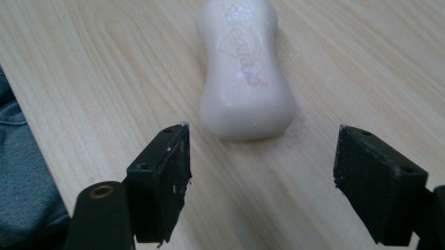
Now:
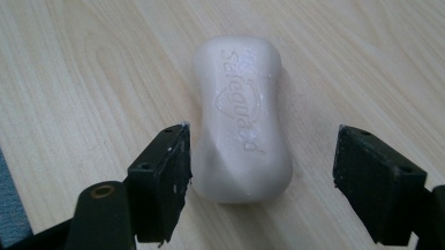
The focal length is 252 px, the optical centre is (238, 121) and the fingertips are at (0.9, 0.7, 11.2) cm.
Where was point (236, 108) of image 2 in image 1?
[238, 49]
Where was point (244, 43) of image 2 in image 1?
out of view
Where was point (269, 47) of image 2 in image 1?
[265, 1]
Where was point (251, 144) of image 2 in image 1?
[255, 78]
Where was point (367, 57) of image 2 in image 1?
[357, 15]
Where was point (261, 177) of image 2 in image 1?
[265, 107]
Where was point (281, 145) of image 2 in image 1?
[282, 81]
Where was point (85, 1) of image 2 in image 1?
out of view
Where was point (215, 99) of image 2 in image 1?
[218, 44]
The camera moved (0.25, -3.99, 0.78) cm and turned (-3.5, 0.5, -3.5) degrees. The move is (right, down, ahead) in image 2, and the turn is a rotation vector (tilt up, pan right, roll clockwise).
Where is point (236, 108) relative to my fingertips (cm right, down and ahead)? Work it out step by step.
Match in image 1: (238, 49)
Lens distortion: small
Without the rotation = (238, 49) rotated by (3.5, -0.5, 3.5) degrees = (241, 32)
Disparity in y = 32 - 108 = -76 px
Pixels from centre = 32 - 121 = -89 px
Depth = (focal length · move down - pixels from centre · move ahead) / disparity = (252 · (-3.99) - (-89) · 0.78) / (-76) = (-1005.48 - (-69.42)) / (-76) = -936.06 / (-76) = 12.3 cm
Right of the camera = (x - centre x) · depth / focal length = (236 - 238) · 12.3 / 252 = -0.1 cm
Down from the camera = (y - centre y) · depth / focal length = (108 - 121) · 12.3 / 252 = -0.6 cm
Offset = (right, down, depth) - fingertips = (-0.1, -0.6, 12.3) - (0.9, 0.7, 11.2) = (-1.0, -1.3, 1.1) cm
Between the fingers? no
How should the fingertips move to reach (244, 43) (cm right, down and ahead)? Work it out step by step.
Match in image 1: out of view, so can't triangulate
Estimated depth ≈ 13.6 cm
Right of the camera = (x - centre x) · depth / focal length = (244 - 238) · 13.6 / 252 = 0.3 cm
Down from the camera = (y - centre y) · depth / focal length = (43 - 121) · 13.6 / 252 = -4.2 cm
Offset = (right, down, depth) - fingertips = (0.3, -4.2, 13.6) - (0.9, 0.7, 11.2) = (-0.6, -4.9, 2.4) cm
Between the fingers? no
